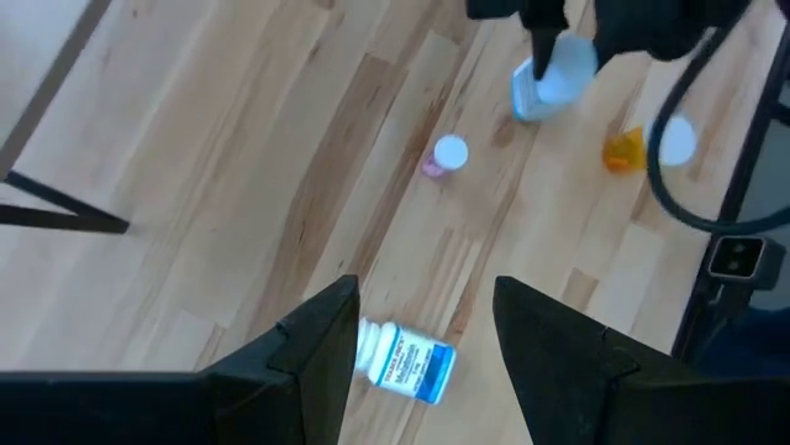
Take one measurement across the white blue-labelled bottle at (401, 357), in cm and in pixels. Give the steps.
Actual span ≈ 4.8 cm
Opposite edges: (391, 389), (410, 332)
Span in pixels = √((410 − 391)² + (389 − 332)²) = 60 px
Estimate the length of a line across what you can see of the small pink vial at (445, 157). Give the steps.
Actual span ≈ 2.5 cm
Opposite edges: (433, 150), (460, 167)
Span in pixels = √((460 − 433)² + (167 − 150)²) = 32 px
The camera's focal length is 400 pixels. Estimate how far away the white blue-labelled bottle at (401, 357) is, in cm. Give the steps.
Depth = focal length × actual span / span in pixels = 400 × 4.8 / 60 = 32.0 cm
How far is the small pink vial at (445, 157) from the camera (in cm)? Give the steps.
Depth = focal length × actual span / span in pixels = 400 × 2.5 / 32 = 31.2 cm
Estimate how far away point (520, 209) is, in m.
0.386
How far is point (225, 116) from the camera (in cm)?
34.8
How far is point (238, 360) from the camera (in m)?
0.062
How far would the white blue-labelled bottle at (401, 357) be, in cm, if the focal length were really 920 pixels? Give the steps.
Depth = focal length × actual span / span in pixels = 920 × 4.8 / 60 = 73.6 cm
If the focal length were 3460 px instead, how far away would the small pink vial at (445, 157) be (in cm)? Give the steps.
Depth = focal length × actual span / span in pixels = 3460 × 2.5 / 32 = 270.3 cm
